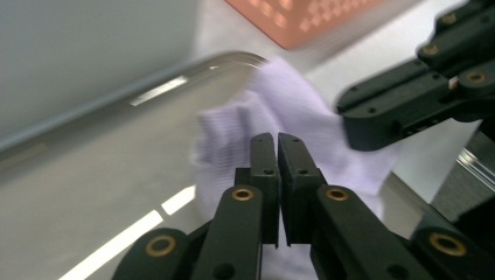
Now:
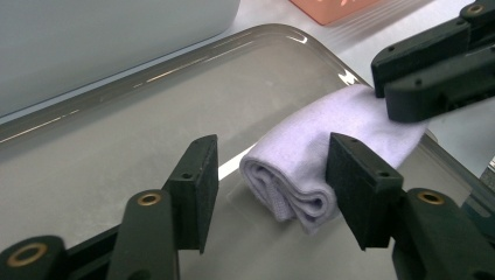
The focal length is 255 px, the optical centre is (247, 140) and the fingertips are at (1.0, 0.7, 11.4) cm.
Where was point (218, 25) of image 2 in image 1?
[177, 52]
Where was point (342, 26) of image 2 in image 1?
[305, 49]
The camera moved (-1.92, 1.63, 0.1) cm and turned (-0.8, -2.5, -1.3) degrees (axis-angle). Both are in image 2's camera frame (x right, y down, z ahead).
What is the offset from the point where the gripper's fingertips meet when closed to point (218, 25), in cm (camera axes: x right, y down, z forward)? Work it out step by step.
Match in image 1: (177, 52)
Lens distortion: small
Corrected for the turn = (177, 52) rotated by (0.8, 2.5, 1.3) degrees = (191, 48)
Disparity in x = 191 − 218 = -27 px
Pixels from centre = 191 − 247 = -56 px
Depth = (focal length × move right − pixels from centre × move ahead) / disparity = (255 × (-1.92) − (-56) × 0.1) / (-27) = (-489.6 − (-5.6)) / (-27) = -484 / (-27) = 17.9 cm
Right of the camera = (x − centre x) × depth / focal length = (218 − 247) × 17.9 / 255 = -2.0 cm
Down from the camera = (y − centre y) × depth / focal length = (25 − 140) × 17.9 / 255 = -8.1 cm
From the fingertips = (right, down, depth) − fingertips = (-2.0, -8.1, 17.9) − (1.0, 0.7, 11.4) = (-3.0, -8.8, 6.5) cm
If I closed now, would that point be between the fingertips? no
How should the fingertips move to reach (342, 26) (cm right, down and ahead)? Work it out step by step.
Match in image 1: (305, 49)
Lens distortion: small
Corrected for the turn = (305, 49) rotated by (0.8, 2.5, 1.3) degrees = (319, 45)
Disparity in x = 319 − 342 = -23 px
Pixels from centre = 319 − 247 = 72 px
Depth = (focal length × move right − pixels from centre × move ahead) / disparity = (255 × (-1.92) − 72 × 0.1) / (-23) = (-489.6 − 7.2) / (-23) = -496.8 / (-23) = 21.6 cm
Right of the camera ≈ 8.1 cm
Down from the camera ≈ -9.8 cm
From the fingertips = (right, down, depth) − fingertips = (8.1, -9.8, 21.6) − (1.0, 0.7, 11.4) = (7.1, -10.5, 10.2) cm
If I closed now, would that point be between the fingertips? no
